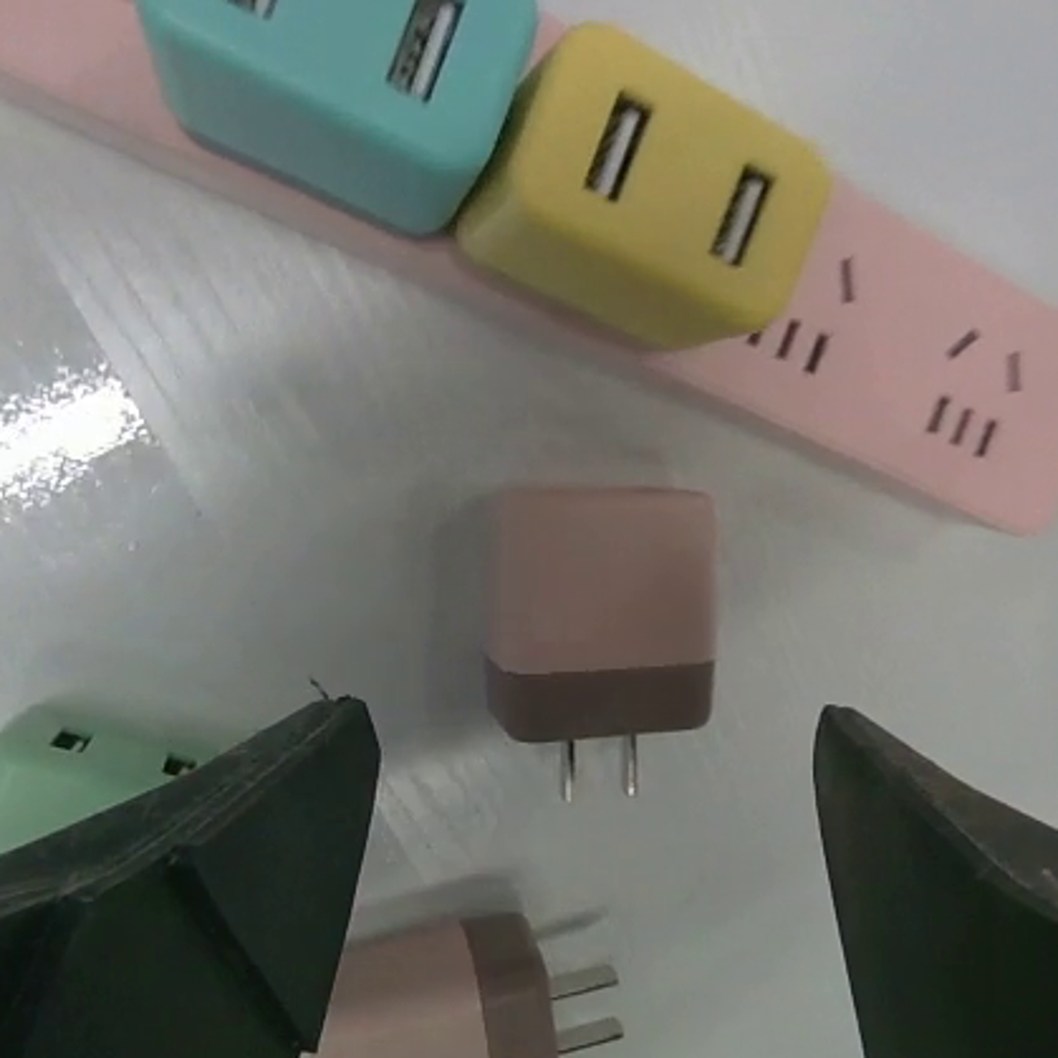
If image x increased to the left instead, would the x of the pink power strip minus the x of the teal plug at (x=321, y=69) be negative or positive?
negative
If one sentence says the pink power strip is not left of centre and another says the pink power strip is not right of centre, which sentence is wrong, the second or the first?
the second
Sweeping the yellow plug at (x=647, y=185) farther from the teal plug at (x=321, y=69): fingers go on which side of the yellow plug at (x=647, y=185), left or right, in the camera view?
left
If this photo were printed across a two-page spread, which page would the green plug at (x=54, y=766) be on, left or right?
left
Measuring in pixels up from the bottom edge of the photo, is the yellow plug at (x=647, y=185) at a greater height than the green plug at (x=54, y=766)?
yes
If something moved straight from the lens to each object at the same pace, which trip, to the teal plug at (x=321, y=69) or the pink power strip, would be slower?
the pink power strip
